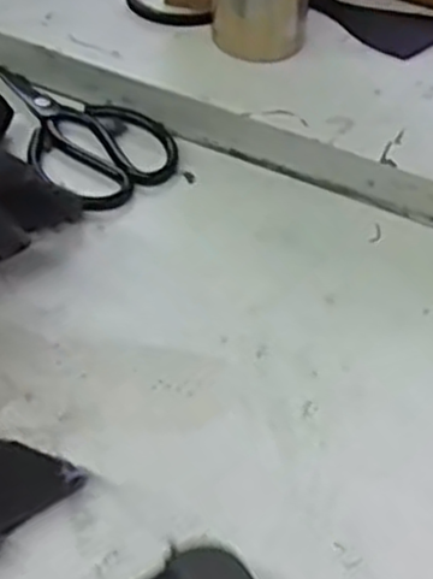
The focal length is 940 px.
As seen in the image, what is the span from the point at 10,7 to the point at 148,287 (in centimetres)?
30.1

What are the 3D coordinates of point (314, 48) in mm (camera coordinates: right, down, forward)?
(78, -192, 736)

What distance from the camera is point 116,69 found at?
2.394 ft

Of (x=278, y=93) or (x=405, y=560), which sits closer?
(x=405, y=560)

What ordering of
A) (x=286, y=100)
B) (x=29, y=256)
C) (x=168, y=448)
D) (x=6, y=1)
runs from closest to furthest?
(x=168, y=448) → (x=29, y=256) → (x=286, y=100) → (x=6, y=1)

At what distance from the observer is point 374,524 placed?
0.49 metres

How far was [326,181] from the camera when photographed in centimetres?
66.4

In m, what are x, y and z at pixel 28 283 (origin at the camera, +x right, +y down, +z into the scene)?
(-0.120, -0.004, 0.613)

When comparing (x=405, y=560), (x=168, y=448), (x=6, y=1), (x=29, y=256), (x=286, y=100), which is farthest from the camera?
(x=6, y=1)

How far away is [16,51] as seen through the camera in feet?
2.45

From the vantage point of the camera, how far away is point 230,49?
2.386 ft

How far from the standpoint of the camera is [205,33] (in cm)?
74.4

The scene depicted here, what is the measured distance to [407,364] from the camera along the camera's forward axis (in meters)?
0.56

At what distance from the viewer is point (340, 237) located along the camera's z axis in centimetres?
62.9

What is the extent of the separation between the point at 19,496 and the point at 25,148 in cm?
30.6

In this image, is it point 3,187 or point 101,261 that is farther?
point 101,261

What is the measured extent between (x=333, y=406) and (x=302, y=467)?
4.6 centimetres

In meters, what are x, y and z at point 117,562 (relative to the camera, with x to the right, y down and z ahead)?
(-0.049, 0.135, 0.481)

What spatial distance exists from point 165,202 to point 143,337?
125 millimetres

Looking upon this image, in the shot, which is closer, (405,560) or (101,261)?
(405,560)

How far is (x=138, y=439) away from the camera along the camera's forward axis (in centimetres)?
53.4

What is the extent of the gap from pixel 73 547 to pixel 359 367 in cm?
19.1
